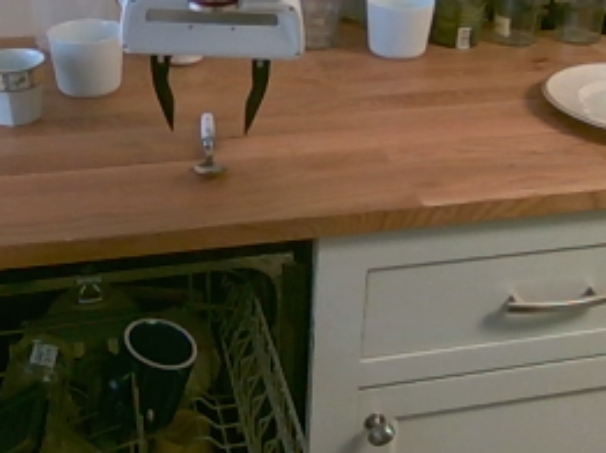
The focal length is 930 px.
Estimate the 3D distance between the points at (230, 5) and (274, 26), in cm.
5.3
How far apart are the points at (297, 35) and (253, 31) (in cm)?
4.7
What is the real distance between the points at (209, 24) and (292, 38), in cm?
9.0
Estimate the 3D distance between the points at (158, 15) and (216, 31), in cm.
6.4
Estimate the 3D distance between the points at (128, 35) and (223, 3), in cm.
11.1
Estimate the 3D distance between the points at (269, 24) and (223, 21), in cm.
4.9
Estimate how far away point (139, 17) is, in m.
0.989
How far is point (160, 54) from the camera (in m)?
1.017
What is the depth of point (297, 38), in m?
0.989
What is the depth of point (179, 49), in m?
1.005
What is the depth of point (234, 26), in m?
0.990
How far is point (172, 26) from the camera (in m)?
0.992
